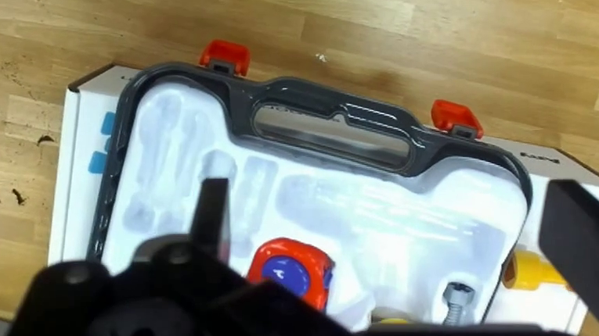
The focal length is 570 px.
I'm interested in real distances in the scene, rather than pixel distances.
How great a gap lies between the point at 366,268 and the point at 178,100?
0.582ft

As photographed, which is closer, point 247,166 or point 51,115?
point 247,166

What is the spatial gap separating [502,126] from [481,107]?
0.028m

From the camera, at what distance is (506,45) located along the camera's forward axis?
20.31 inches

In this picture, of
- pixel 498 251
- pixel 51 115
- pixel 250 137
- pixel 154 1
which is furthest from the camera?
pixel 51 115

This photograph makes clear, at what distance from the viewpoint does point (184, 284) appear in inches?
4.24

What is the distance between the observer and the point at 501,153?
38.3cm

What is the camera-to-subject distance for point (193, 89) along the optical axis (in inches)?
14.46

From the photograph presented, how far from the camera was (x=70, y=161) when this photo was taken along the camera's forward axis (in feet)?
1.380

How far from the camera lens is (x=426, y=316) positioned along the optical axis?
1.389 ft

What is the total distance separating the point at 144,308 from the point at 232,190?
0.270 meters

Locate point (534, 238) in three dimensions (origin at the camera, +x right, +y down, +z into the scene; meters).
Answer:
(0.179, 0.054, 0.450)

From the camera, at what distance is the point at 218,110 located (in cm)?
37.0

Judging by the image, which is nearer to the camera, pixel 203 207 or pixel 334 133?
pixel 203 207

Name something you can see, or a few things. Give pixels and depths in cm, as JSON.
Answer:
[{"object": "tool box", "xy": [344, 122], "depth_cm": 38.4}]

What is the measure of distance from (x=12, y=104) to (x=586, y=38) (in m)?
0.526

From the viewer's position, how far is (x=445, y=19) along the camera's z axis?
1.659 ft

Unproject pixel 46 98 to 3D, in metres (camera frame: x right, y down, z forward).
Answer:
(-0.235, -0.064, 0.524)
